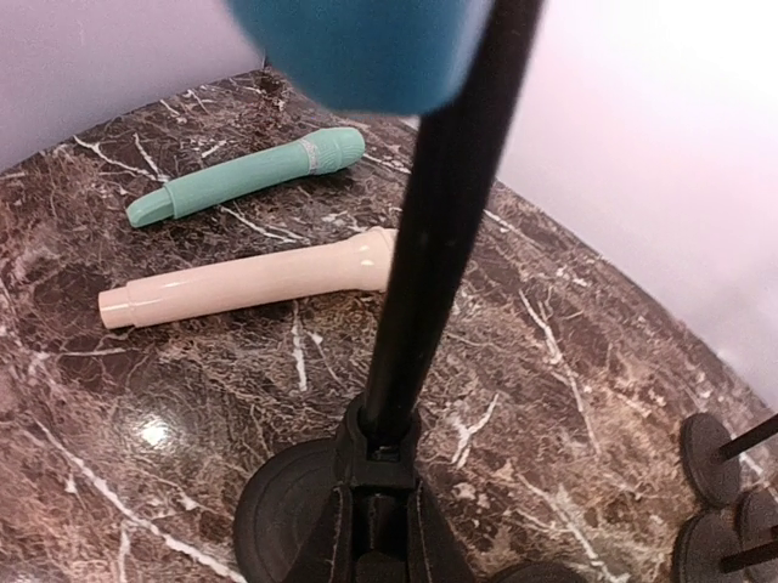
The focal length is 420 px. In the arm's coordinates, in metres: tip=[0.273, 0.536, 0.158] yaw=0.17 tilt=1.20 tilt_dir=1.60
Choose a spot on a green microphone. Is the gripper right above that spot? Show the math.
Green microphone: at (325, 151)
Spot straight below the gripper: (294, 551)
Gap right in the image ≈ -0.019 m (measured in the arm's xy plane; from this camera angle, the point appears right of the landing spot)
Gap up in the image ≈ 0.321 m
Image right, in the arm's axes = (cos(yaw), sin(yaw)) = (cos(0.17), sin(0.17)) = (0.986, 0.169)
Image up, in the arm's axes = (-sin(yaw), cos(yaw)) = (-0.169, 0.986)
Move = gap right * image right + gap up * image up = -0.019 * (0.986, 0.169) + 0.321 * (-0.169, 0.986) = (-0.073, 0.313) m
Goal = tip + move = (0.273, 0.536) + (-0.073, 0.313) = (0.200, 0.849) m
Distance to move = sqrt((-0.073)^2 + 0.313^2) = 0.321 m
Lined up (within 0.02 m)? 0.321 >= 0.02, so no
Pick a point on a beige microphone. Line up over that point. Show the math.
Beige microphone: at (358, 261)
Spot straight below the gripper: (294, 551)
Gap right in the image ≈ 0.019 m
Gap up in the image ≈ 0.187 m
Image right, in the arm's axes = (cos(yaw), sin(yaw)) = (cos(0.17), sin(0.17)) = (0.986, 0.169)
Image up, in the arm's axes = (-sin(yaw), cos(yaw)) = (-0.169, 0.986)
Move = gap right * image right + gap up * image up = 0.019 * (0.986, 0.169) + 0.187 * (-0.169, 0.986) = (-0.013, 0.188) m
Goal = tip + move = (0.273, 0.536) + (-0.013, 0.188) = (0.260, 0.724) m
Distance to move = sqrt((-0.013)^2 + 0.188^2) = 0.188 m
Lined up to begin with (within 0.02 m)? 0.188 >= 0.02, so no
